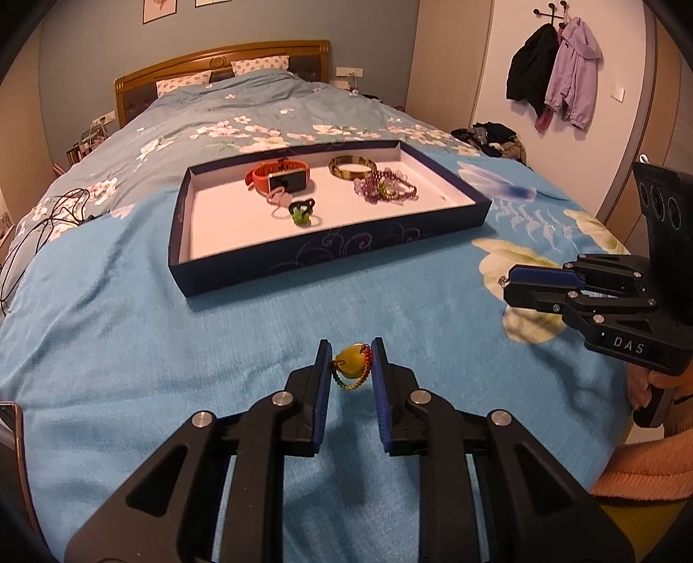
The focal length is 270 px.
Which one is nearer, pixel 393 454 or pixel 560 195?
pixel 393 454

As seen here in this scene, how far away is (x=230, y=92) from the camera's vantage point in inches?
50.21

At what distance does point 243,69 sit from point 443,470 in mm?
2204

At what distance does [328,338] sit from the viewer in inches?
6.30

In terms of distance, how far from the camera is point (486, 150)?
1.357 meters

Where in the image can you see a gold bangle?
(351, 167)

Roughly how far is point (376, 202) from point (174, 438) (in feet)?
0.872

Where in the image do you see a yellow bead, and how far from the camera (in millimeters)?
(351, 360), 121 millimeters

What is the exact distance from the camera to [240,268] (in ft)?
0.569

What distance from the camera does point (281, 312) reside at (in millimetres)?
170

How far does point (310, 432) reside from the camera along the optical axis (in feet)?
0.226

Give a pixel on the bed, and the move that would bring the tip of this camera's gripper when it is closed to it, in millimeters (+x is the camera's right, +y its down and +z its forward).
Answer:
(129, 347), offset (-151, 12, 2)

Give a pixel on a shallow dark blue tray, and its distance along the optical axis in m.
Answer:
(331, 243), 0.194 m

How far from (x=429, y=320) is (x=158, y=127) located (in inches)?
44.34

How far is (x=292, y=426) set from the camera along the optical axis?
71mm

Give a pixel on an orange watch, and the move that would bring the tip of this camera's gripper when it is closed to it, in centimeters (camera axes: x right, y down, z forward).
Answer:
(279, 178), offset (-7.2, -13.9, 12.4)

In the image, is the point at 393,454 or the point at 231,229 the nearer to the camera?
the point at 393,454

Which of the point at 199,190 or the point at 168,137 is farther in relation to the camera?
the point at 168,137

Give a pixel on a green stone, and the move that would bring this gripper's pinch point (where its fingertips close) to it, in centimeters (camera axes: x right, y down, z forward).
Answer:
[300, 212], offset (-4.4, -9.5, 10.3)

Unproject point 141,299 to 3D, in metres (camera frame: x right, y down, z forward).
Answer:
(-0.162, 0.015, 0.161)

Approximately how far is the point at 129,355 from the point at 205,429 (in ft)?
0.412

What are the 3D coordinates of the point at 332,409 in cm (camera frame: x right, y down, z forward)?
(-0.9, 6.9, 12.8)

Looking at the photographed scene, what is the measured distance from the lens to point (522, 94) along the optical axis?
1069mm
